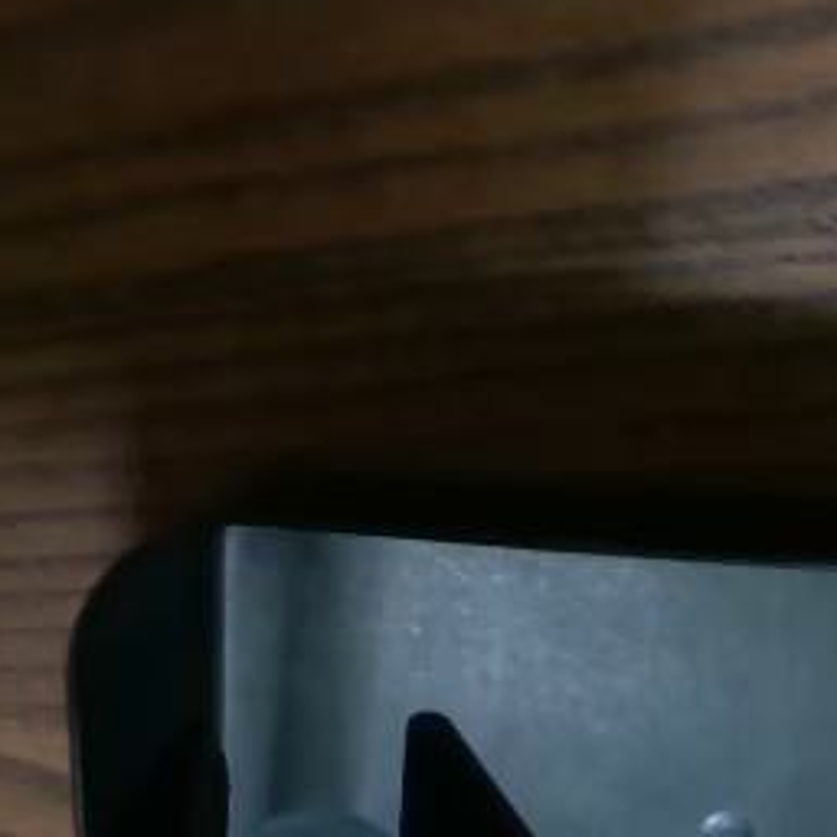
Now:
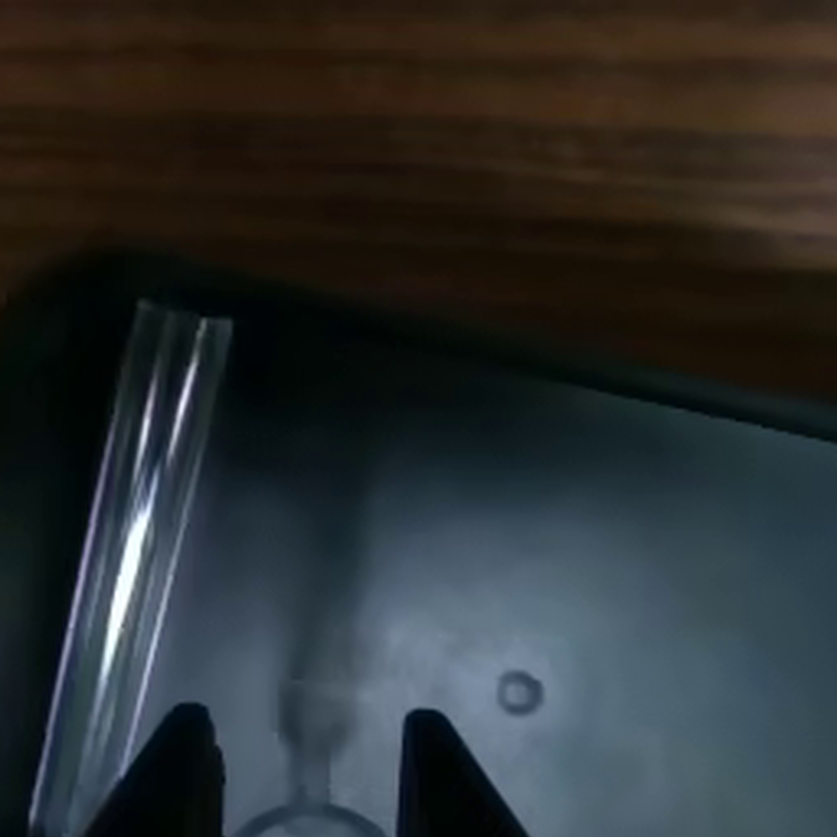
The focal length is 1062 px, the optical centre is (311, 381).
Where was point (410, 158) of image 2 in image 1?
[490, 269]
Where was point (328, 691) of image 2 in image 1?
out of view
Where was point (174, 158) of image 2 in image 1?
[214, 316]
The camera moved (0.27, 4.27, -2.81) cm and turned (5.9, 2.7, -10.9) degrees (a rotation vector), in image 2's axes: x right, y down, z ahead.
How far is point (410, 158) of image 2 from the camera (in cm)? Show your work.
Match in image 1: (490, 269)
Lens distortion: small
With the camera's turn undone = (490, 269) rotated by (-5.9, -2.7, 10.9) degrees = (446, 409)
Parallax in y = 409 - 158 = 251 px
Pixels from centre = 409 - 381 = 28 px
Depth = (focal length * move down - pixels from centre * move ahead) / parallax = (1062 * 4.27 - 28 * (-2.81)) / 251 = (4534.74 - (-78.68)) / 251 = 4613.42 / 251 = 18.4 cm
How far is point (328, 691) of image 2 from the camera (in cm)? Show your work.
Match in image 1: out of view, so can't triangulate
Depth: about 19.2 cm
